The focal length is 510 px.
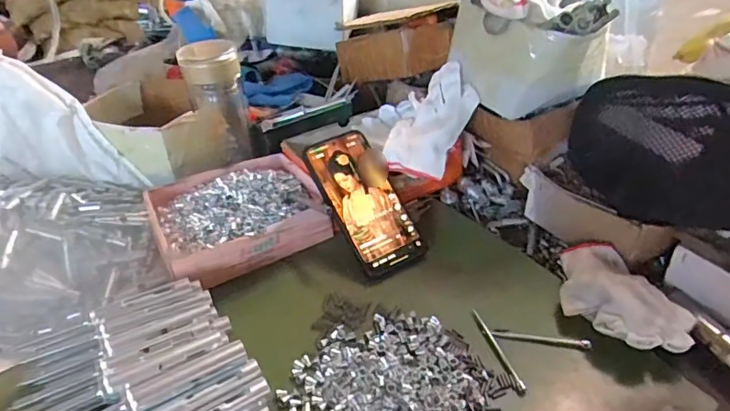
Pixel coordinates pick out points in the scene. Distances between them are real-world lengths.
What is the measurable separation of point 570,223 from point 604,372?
0.16 metres

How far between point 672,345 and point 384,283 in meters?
0.25

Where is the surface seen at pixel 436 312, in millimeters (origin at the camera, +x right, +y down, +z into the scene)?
(66, 100, 478)

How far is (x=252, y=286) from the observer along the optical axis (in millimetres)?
512

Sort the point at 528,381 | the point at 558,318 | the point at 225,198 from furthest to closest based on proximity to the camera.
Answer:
the point at 225,198
the point at 558,318
the point at 528,381

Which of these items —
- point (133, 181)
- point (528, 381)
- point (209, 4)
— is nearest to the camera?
point (528, 381)

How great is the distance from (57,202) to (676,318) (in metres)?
0.64

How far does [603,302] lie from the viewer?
43.5 centimetres

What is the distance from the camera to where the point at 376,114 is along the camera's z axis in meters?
0.71

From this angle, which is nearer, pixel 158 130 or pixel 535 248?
pixel 535 248

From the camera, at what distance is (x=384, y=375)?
0.42 metres

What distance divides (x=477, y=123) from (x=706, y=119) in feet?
0.75

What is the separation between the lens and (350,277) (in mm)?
518

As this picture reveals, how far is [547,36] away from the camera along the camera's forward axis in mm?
502

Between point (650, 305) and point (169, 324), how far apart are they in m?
0.40

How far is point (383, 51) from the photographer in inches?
27.29

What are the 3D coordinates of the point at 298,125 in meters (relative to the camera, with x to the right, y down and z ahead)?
(-0.086, -0.103, 0.661)

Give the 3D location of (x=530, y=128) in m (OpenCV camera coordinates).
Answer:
(0.181, -0.084, 0.561)

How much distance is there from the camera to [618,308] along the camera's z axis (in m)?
0.42

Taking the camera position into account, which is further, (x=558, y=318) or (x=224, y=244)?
(x=224, y=244)

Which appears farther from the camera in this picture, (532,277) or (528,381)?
(532,277)

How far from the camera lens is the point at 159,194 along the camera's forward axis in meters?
0.58

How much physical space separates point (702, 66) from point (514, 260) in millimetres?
1369
